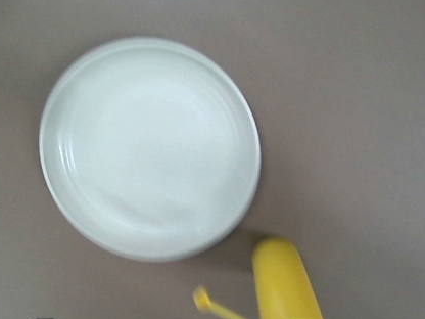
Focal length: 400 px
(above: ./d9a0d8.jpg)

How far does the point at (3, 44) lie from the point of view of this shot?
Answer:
0.352 m
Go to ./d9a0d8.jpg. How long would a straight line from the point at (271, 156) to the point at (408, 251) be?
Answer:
0.168 m
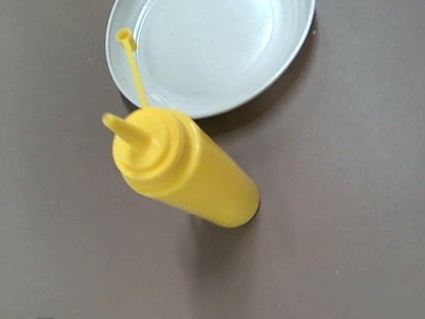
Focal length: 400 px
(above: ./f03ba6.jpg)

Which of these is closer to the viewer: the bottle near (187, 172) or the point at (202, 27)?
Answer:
the bottle near (187, 172)
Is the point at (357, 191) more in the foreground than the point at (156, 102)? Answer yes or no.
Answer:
yes
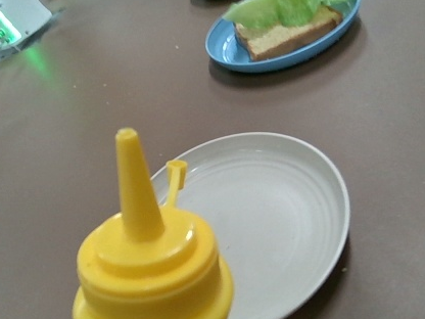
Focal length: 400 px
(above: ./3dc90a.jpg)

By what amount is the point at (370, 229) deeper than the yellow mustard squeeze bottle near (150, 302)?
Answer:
0.195 m
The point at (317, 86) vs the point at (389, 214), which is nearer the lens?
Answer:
the point at (389, 214)
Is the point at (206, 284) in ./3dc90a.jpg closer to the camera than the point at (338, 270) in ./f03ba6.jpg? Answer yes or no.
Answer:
yes
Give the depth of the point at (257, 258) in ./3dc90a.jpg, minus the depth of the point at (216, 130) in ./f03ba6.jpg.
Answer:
-0.054 m
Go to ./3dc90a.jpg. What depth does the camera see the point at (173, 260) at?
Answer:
0.096 m
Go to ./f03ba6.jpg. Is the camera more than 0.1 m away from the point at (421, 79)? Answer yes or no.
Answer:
yes
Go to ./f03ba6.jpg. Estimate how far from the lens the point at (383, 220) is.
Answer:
0.287 m
